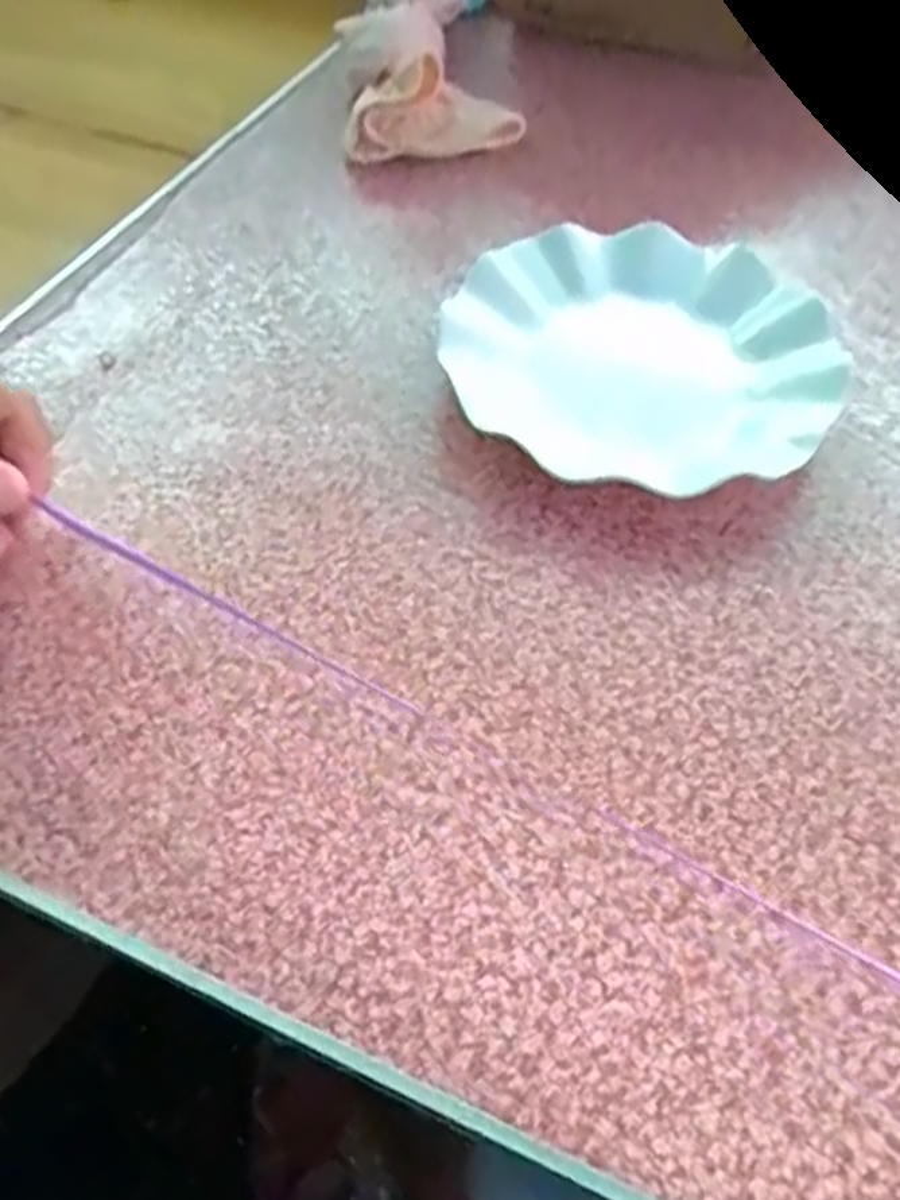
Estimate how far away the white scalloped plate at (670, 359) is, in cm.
45.2
